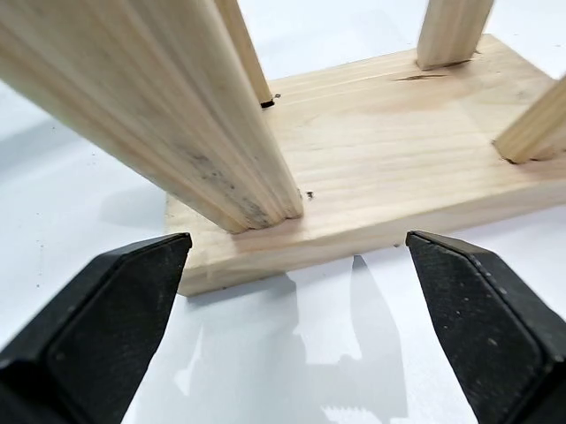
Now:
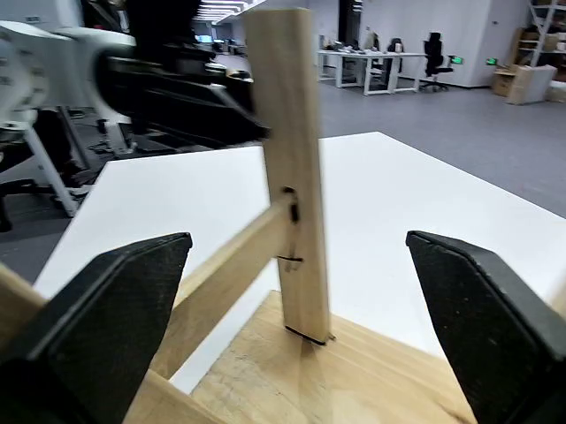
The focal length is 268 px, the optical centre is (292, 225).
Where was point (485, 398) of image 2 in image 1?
on the gripper
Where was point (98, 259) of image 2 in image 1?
on the gripper
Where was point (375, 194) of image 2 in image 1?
out of view
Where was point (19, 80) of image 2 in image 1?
out of view
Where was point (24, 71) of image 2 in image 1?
out of view
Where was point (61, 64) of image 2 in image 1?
out of view
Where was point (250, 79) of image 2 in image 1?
out of view
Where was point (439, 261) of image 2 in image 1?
on the gripper
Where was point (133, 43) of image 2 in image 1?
out of view
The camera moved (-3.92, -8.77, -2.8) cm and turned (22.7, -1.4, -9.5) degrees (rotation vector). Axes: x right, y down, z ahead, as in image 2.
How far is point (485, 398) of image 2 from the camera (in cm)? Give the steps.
Same point in image 1: it moves with the camera, so can't triangulate
Estimated depth ≈ 6.0 cm
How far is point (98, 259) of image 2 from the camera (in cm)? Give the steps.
Same point in image 1: it moves with the camera, so can't triangulate
Estimated depth ≈ 6.5 cm
